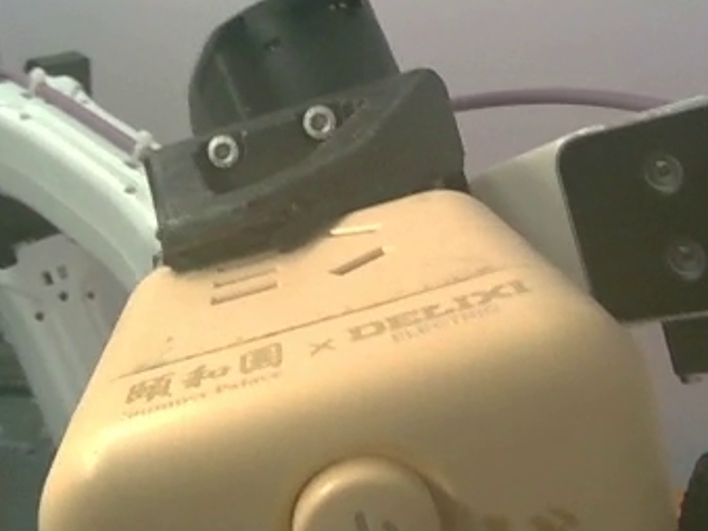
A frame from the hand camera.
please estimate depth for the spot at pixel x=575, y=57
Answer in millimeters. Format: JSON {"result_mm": 659}
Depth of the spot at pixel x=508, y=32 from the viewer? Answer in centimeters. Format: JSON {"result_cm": 66.2}
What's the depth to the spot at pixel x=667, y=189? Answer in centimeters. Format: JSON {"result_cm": 17.2}
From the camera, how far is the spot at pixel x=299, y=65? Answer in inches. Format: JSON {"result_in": 10.0}
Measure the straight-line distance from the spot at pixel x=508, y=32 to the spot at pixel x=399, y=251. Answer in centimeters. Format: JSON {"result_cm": 60.6}
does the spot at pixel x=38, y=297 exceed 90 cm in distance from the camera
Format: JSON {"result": false}
